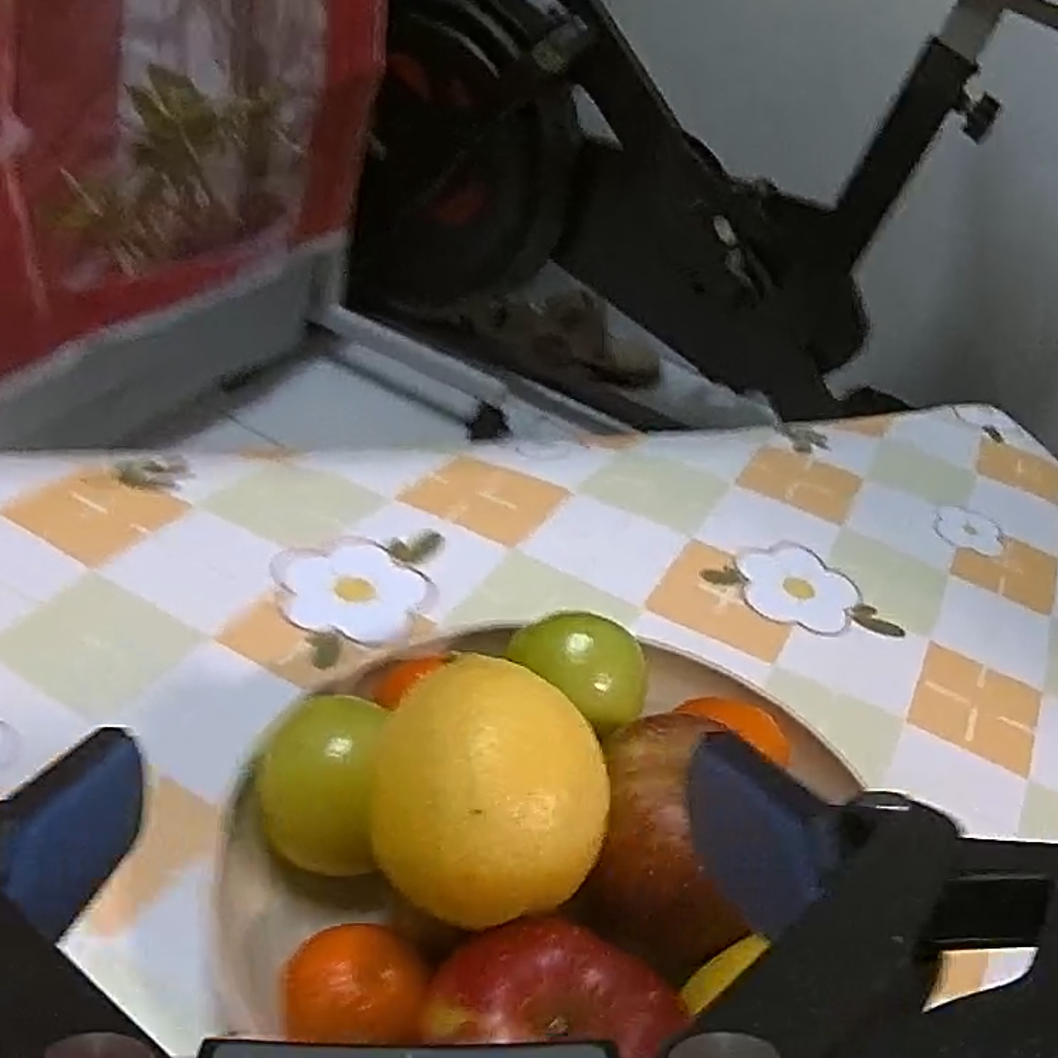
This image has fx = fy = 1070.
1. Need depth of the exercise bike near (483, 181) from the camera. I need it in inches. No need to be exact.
Looking through the camera, the exercise bike near (483, 181) is about 51 inches away.
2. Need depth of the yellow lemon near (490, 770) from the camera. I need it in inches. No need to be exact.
Looking through the camera, the yellow lemon near (490, 770) is about 9 inches away.
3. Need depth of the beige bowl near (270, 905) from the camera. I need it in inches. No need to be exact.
Looking through the camera, the beige bowl near (270, 905) is about 10 inches away.
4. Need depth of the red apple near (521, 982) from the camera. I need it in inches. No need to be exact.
Looking through the camera, the red apple near (521, 982) is about 8 inches away.
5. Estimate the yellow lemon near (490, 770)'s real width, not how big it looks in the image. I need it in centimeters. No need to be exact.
Width-wise, the yellow lemon near (490, 770) comes in at 5 centimeters.
